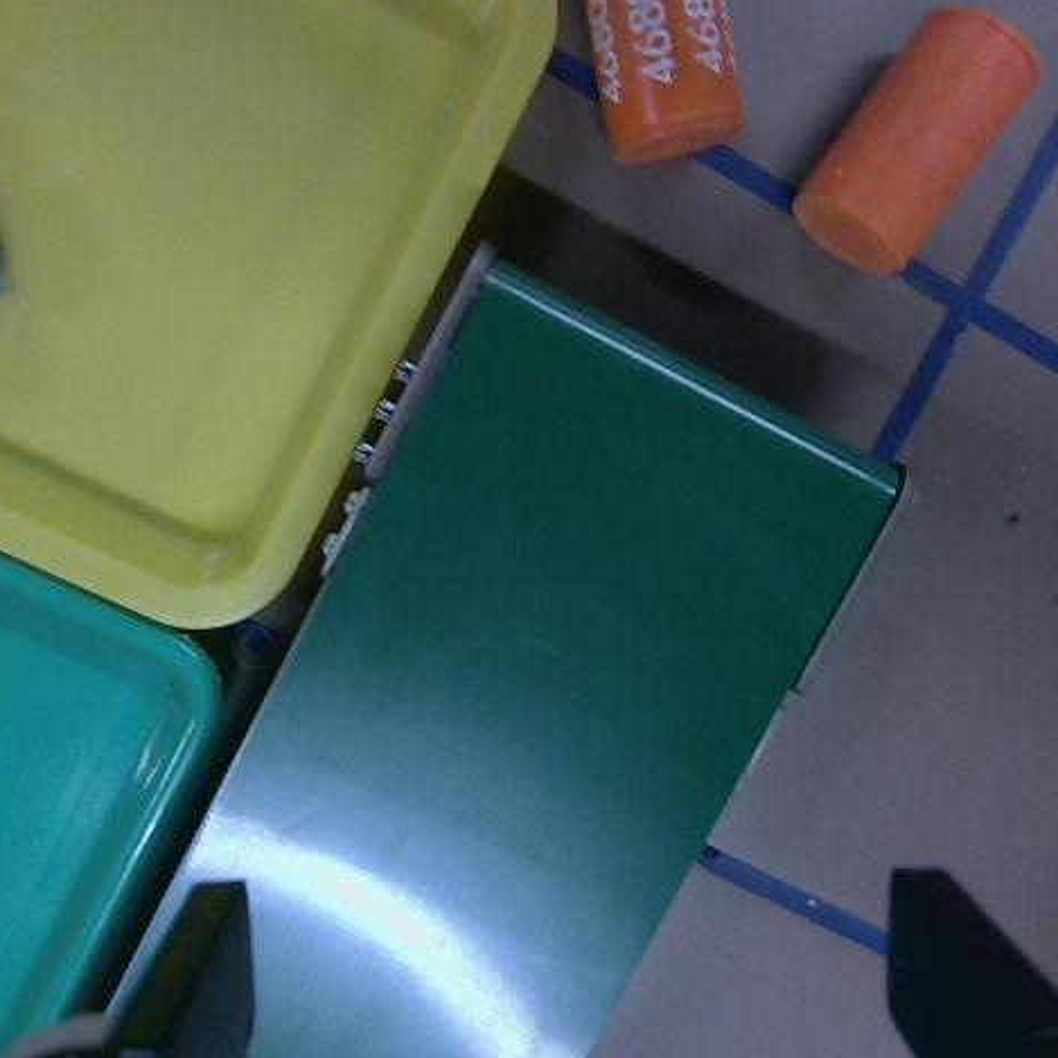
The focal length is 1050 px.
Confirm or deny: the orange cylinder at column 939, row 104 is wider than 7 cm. No
